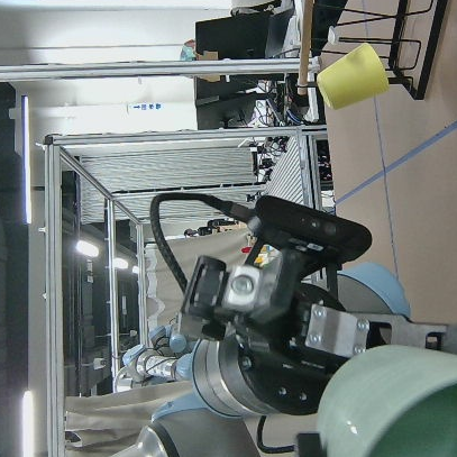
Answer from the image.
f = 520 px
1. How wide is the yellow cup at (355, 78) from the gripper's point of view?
around 6.5 cm
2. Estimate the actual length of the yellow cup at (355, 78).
around 9.2 cm
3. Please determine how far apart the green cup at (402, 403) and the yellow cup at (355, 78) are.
around 62.3 cm
